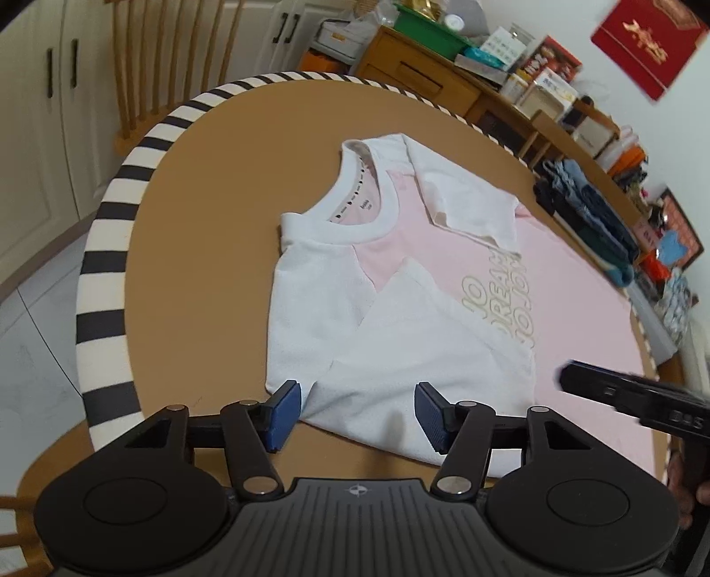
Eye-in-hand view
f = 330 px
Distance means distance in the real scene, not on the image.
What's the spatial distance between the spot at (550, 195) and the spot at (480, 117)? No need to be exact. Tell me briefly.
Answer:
Looks like 560 millimetres.
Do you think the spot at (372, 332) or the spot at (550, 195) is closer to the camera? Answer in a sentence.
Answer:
The spot at (372, 332) sits closer.
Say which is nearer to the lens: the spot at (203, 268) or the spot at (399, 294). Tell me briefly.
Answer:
The spot at (203, 268).
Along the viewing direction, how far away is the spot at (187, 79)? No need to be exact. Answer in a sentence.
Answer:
The depth is 669 millimetres.
